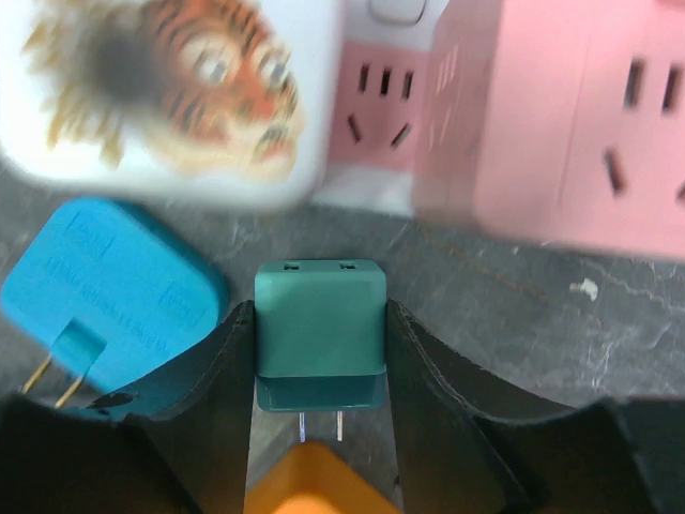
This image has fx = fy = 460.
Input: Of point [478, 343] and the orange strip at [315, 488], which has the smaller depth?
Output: The orange strip at [315, 488] is the nearer one.
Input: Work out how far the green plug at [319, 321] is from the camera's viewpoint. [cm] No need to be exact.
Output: The green plug at [319, 321] sits about 14 centimetres away.
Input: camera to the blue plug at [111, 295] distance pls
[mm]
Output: The camera is 149 millimetres from the blue plug at [111, 295].
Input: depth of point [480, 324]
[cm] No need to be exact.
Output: Looks like 17 centimetres.
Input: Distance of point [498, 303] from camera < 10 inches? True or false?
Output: true
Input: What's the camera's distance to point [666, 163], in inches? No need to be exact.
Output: That's 3 inches.
